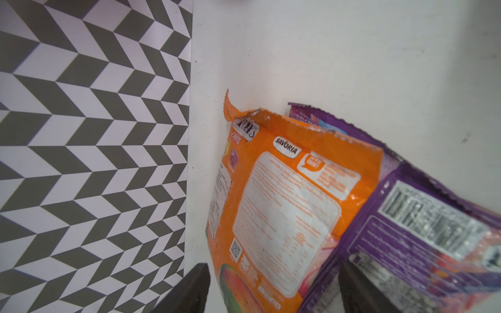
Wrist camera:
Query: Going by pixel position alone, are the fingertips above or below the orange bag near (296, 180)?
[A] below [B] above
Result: A
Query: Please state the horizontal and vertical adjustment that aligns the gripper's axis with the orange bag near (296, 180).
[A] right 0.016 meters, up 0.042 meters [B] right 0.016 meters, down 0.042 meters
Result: A
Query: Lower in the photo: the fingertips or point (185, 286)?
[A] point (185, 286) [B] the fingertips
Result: A
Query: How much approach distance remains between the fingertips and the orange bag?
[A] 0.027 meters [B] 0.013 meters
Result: B
